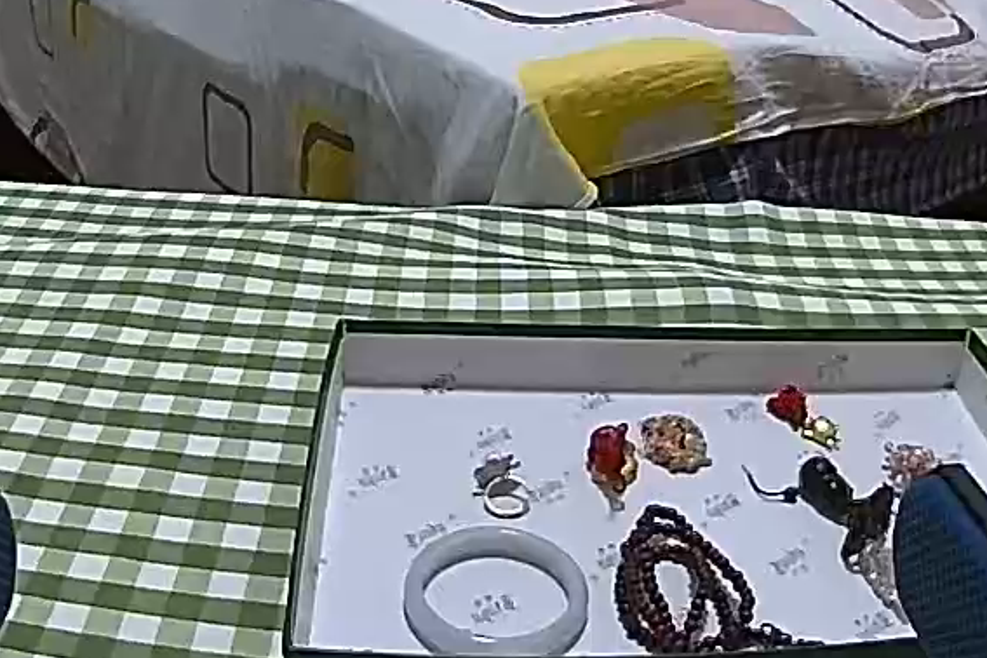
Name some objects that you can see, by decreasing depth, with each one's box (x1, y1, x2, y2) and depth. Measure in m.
- red pendant: [585, 423, 639, 503], 0.455 m
- black cord necklace: [747, 454, 896, 564], 0.421 m
- dark beaded bracelet: [614, 505, 809, 655], 0.375 m
- silver ring: [402, 527, 590, 658], 0.363 m

